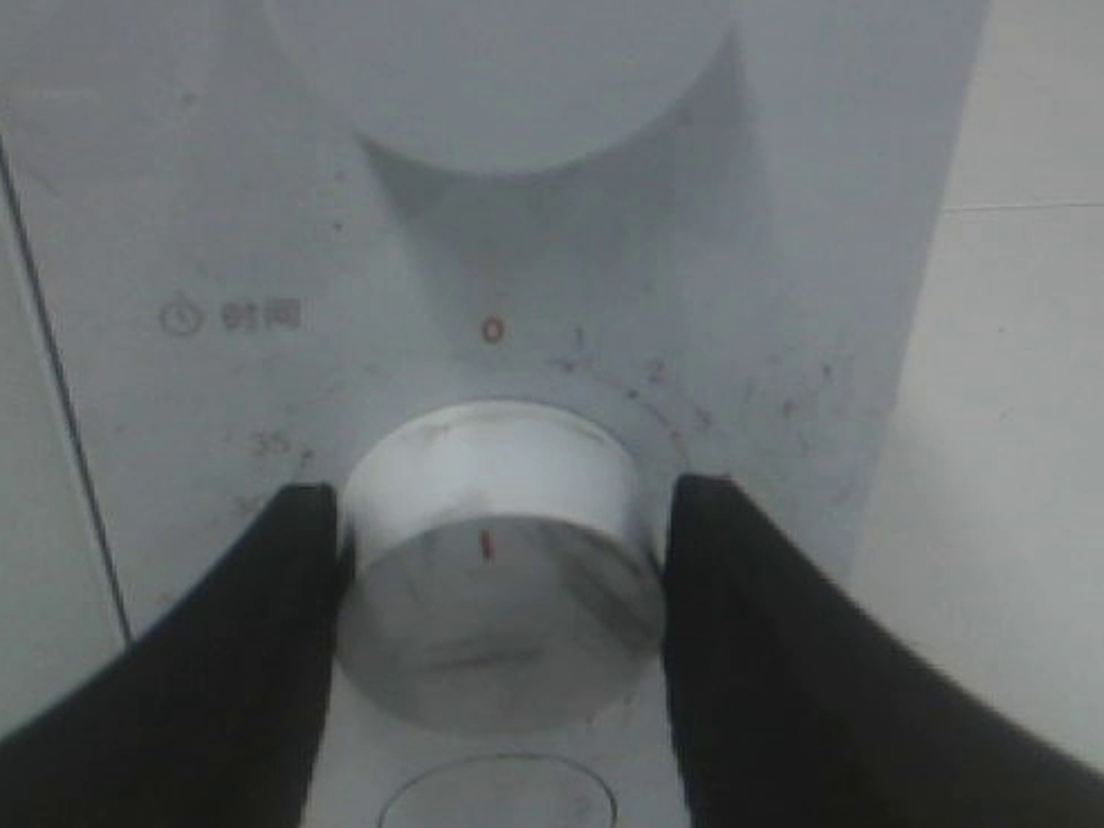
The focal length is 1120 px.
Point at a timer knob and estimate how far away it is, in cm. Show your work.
Position in the image: (499, 618)
Edges: (501, 400), (501, 730)
Size in pixels = 730 - 400 = 330 px
Actual size ≈ 3.7 cm
Depth = focal length · actual size / size in pixels = 1120 · 3.7 / 330 = 12.6 cm
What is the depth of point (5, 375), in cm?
12.1
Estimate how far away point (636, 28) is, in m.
0.086
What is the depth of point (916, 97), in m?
0.110
